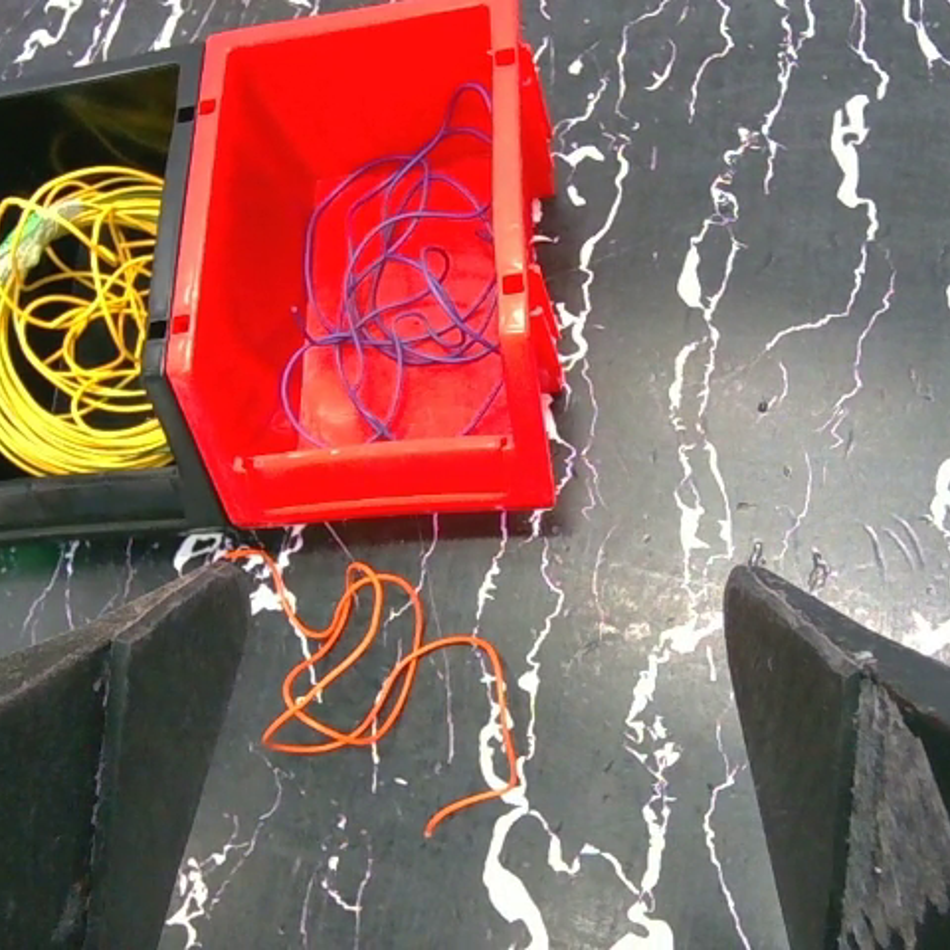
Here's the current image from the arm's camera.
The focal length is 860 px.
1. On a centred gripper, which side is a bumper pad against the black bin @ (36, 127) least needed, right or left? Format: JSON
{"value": "right"}
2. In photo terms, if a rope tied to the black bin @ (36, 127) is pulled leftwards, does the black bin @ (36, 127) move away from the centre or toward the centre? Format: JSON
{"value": "away from the centre"}
